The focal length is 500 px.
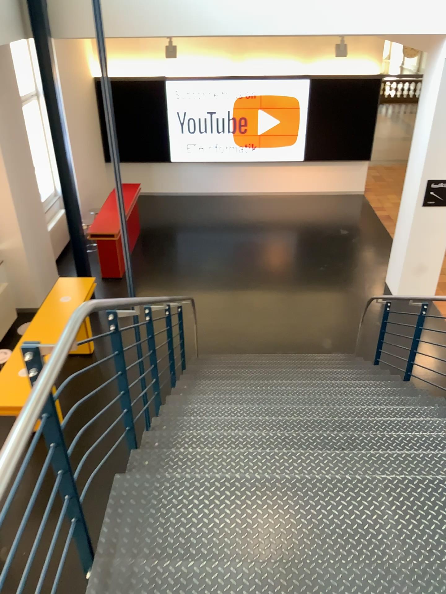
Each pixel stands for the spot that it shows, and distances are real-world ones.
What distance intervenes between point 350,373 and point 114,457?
2.88 meters

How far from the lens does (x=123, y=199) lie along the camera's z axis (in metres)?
2.88

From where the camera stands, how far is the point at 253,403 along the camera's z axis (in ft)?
11.7

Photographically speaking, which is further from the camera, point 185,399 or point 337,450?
point 185,399

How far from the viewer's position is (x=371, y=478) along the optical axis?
224cm

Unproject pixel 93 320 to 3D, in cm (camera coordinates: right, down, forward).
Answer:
(-62, 14, 239)

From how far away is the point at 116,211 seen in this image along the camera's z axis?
2.85 metres

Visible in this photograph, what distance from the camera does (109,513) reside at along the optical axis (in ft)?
6.64

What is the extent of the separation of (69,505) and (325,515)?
992 mm

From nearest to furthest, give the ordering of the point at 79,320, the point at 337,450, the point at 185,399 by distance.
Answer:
the point at 79,320 < the point at 337,450 < the point at 185,399

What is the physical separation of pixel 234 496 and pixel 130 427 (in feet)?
2.72

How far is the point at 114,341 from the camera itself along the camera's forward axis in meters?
2.55

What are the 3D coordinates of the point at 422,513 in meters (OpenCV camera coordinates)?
(0.81, 0.90, 2.02)

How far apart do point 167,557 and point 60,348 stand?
100 cm

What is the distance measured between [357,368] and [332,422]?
1.93 meters

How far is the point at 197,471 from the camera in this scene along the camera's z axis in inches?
92.7

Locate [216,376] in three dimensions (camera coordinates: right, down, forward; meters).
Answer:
(-0.06, 0.79, 4.58)

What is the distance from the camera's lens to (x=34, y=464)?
146 cm

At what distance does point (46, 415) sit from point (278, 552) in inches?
40.0

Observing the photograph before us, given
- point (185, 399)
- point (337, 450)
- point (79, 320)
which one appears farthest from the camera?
point (185, 399)

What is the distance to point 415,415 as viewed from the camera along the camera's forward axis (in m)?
3.33

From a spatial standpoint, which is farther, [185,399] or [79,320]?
[185,399]
